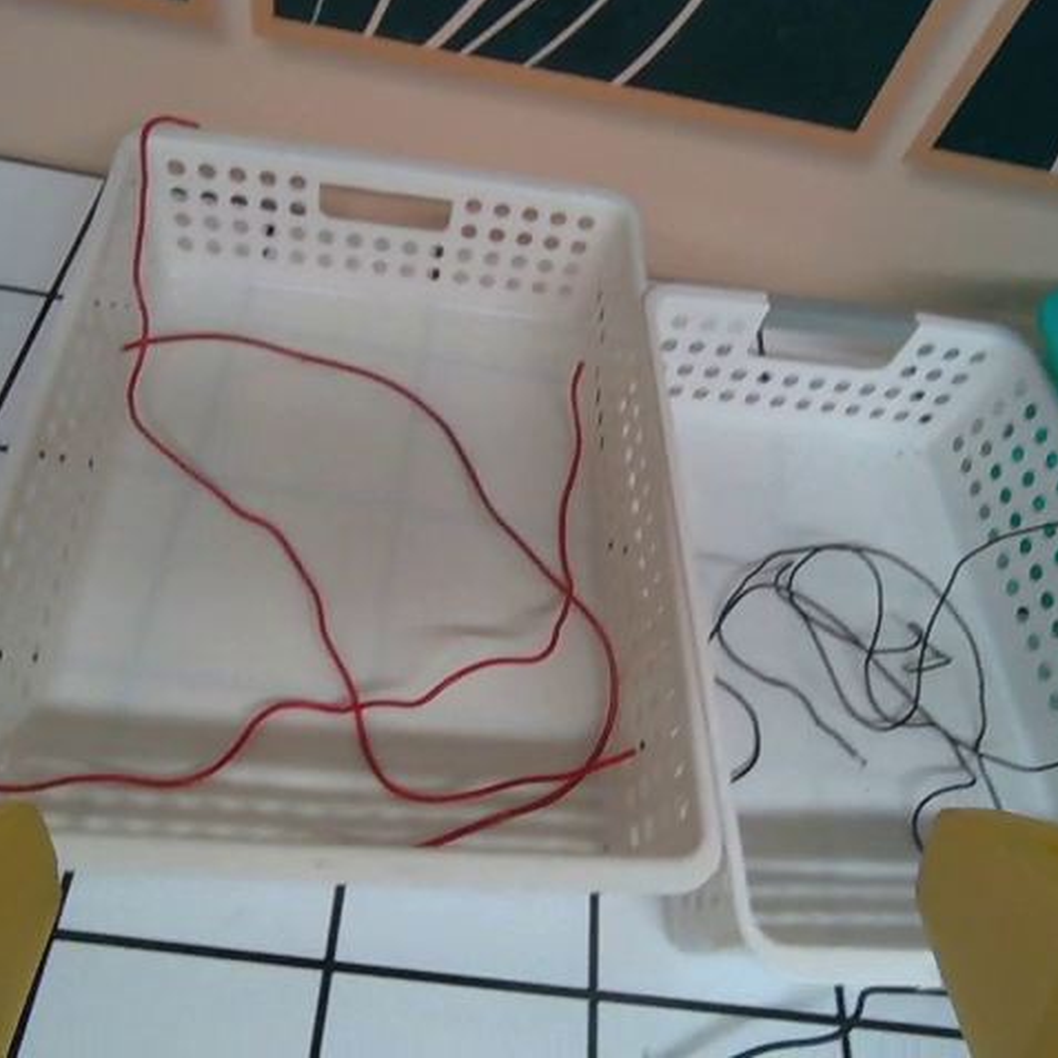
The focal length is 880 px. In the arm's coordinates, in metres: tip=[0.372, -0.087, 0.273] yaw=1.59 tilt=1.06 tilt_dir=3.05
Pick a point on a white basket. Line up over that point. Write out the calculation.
White basket: at (131, 619)
Spot straight below the gripper: (344, 1029)
Offset right in the image ~ -0.103 m
Offset up in the image ~ 0.151 m
Image right, in the arm's axes = (cos(yaw), sin(yaw)) = (cos(1.59), sin(1.59)) = (-0.019, 1.000)
Image up, in the arm's axes = (-sin(yaw), cos(yaw)) = (-1.000, -0.019)
Move = offset right * image right + offset up * image up = -0.103 * (-0.019, 1.000) + 0.151 * (-1.000, -0.019) = (-0.149, -0.106) m
Target = tip + move = (0.372, -0.087) + (-0.149, -0.106) = (0.223, -0.193) m
Distance to move = sqrt((-0.149)**2 + (-0.106)**2) = 0.183 m
Lined up before the move (within 0.02 m)? 0.183 >= 0.02, so no
